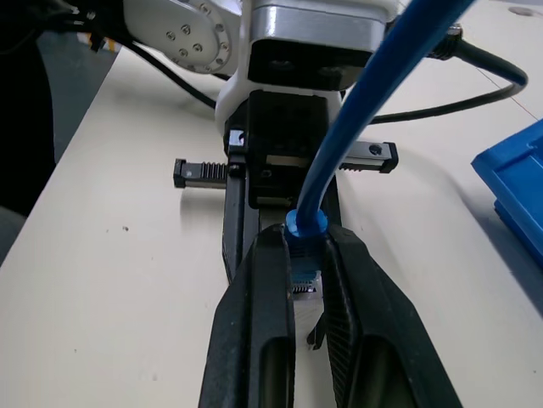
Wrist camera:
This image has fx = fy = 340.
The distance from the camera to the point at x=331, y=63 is 0.100 meters.
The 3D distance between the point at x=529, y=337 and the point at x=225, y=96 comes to 0.178 meters.
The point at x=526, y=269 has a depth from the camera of 0.182 meters.
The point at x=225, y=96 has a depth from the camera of 0.142 meters.
